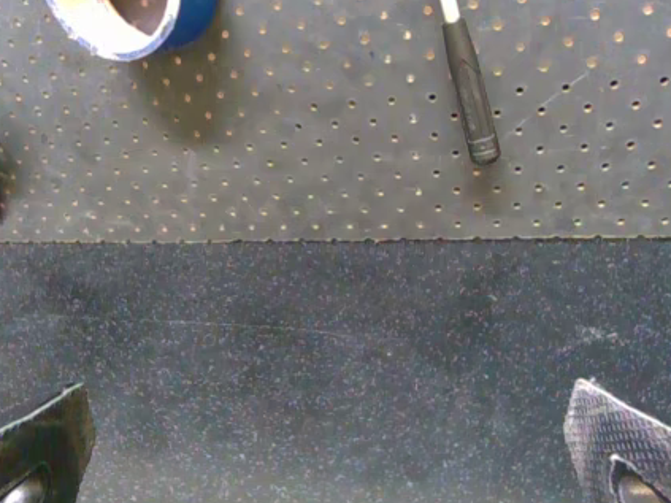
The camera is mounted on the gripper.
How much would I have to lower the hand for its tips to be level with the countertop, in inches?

The drop is 5.9 inches.

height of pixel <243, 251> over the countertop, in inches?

It's 0.0 inches up.

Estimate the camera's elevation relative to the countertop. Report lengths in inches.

The camera is at 9.1 inches.

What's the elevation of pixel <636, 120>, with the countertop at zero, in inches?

Its height is 3.1 inches.

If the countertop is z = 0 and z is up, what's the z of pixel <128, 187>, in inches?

It's 2.0 inches up.

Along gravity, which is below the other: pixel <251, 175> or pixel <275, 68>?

Pixel <251, 175> is lower.

